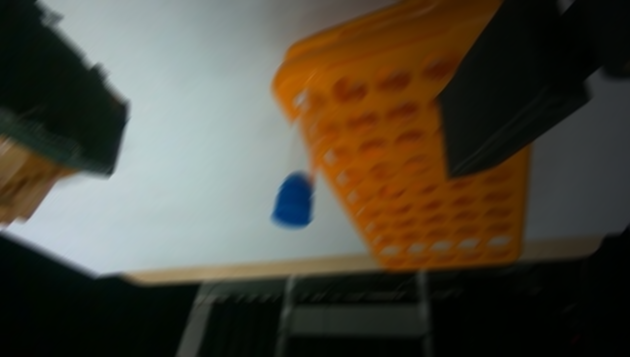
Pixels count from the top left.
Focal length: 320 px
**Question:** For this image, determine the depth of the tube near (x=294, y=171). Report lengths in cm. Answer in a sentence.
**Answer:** Relative to the camera, the tube near (x=294, y=171) sits at a depth of 14.6 cm.

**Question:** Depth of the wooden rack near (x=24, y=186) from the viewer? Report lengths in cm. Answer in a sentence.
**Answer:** The wooden rack near (x=24, y=186) sits 29.8 cm from the camera.

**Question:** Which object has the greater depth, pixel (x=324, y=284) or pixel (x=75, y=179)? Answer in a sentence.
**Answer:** Checking pixel (x=324, y=284) against pixel (x=75, y=179), the farther from the camera turns out to be pixel (x=324, y=284).

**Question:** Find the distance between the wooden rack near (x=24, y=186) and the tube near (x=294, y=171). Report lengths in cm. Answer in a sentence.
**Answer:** Measured in 3D, the distance from the wooden rack near (x=24, y=186) to the tube near (x=294, y=171) is 30.3 cm.

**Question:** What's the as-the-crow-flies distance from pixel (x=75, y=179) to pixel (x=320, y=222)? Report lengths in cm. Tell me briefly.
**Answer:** Straight-line distance, pixel (x=75, y=179) to pixel (x=320, y=222): 28.0 cm.

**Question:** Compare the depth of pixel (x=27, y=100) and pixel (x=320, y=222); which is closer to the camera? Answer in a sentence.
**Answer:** Measured from the camera, the closer of pixel (x=27, y=100) and pixel (x=320, y=222) is pixel (x=27, y=100).

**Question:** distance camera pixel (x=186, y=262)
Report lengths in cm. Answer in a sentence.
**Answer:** Measured from the camera, pixel (x=186, y=262) is 51.5 cm away.

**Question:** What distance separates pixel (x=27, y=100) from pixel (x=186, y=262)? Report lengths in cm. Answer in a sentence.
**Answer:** distance from pixel (x=27, y=100) to pixel (x=186, y=262) is roughly 50.1 cm

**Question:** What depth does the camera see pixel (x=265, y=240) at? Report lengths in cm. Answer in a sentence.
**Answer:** The z-distance from the camera to pixel (x=265, y=240) is 41.9 cm.

